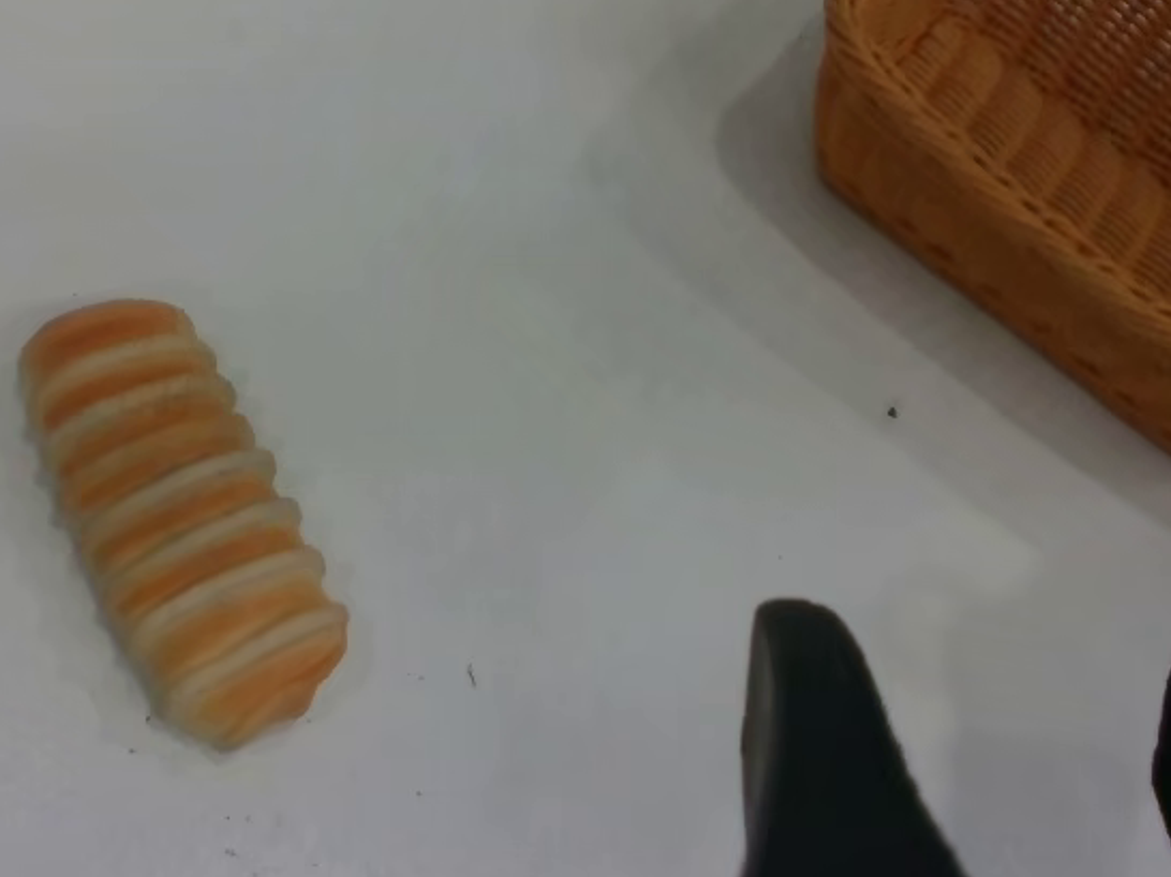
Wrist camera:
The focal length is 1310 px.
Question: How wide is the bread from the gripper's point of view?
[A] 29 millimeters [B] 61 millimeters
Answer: B

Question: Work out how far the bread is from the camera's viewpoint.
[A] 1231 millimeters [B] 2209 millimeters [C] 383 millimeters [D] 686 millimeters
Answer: C

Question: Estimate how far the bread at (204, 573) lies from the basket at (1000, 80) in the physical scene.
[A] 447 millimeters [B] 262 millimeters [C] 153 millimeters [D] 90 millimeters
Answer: A

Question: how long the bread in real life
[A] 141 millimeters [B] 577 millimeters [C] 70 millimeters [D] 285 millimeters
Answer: A

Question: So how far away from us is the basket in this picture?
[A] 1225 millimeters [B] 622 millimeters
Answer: B

